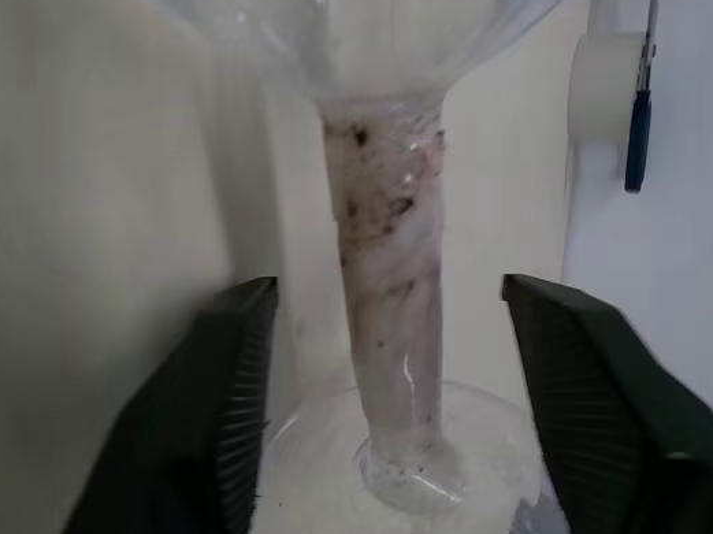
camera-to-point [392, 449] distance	0.099 metres
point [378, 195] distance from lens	0.079 metres
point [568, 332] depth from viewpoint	0.080 metres
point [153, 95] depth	0.080 metres
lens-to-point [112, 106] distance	0.075 metres
